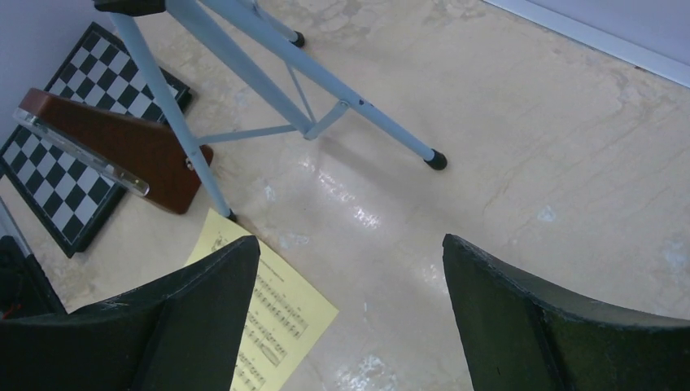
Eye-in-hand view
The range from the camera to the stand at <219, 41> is 263 millimetres.
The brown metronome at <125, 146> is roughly 70 millimetres across.
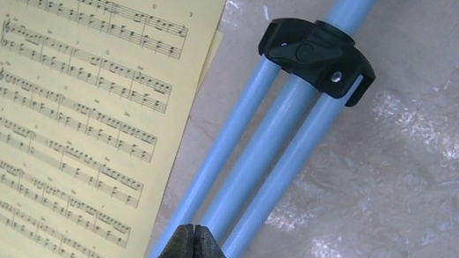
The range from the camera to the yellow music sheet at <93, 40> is 299 millimetres.
